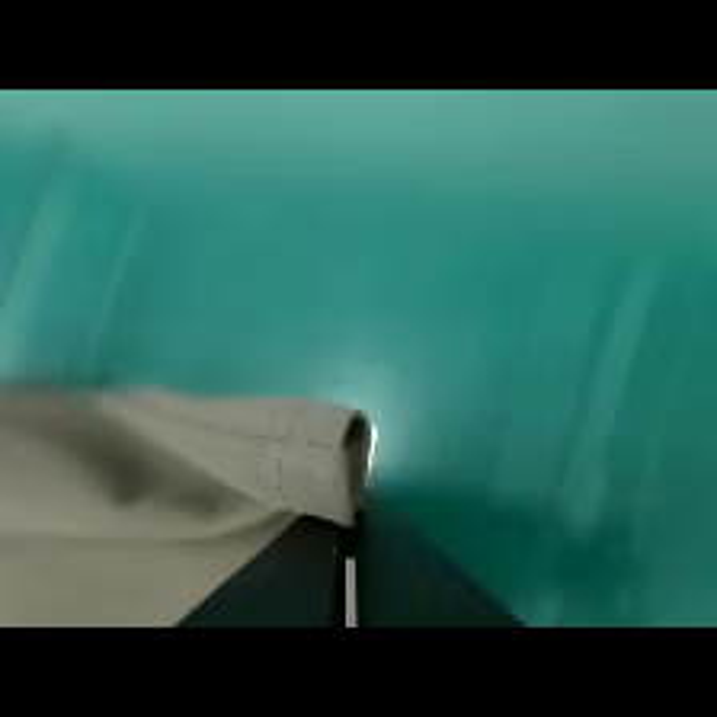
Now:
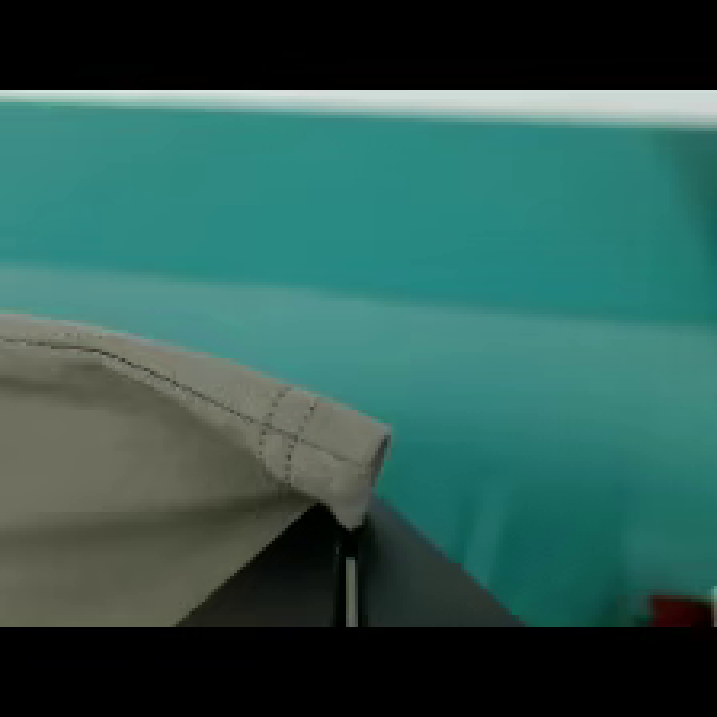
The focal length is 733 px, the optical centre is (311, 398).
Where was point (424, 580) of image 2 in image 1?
on the gripper
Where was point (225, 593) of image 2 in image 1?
on the gripper
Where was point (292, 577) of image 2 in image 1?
on the gripper
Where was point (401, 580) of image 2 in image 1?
on the gripper
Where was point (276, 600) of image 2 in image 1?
on the gripper
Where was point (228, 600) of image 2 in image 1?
on the gripper
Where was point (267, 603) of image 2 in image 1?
on the gripper
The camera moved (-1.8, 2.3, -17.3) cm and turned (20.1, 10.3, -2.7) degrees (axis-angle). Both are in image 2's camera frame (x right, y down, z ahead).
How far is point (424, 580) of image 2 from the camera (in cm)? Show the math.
In image 1: it moves with the camera, so can't triangulate
Depth by eye ≈ 11.9 cm
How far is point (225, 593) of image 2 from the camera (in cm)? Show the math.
In image 1: it moves with the camera, so can't triangulate
Depth by eye ≈ 11.3 cm
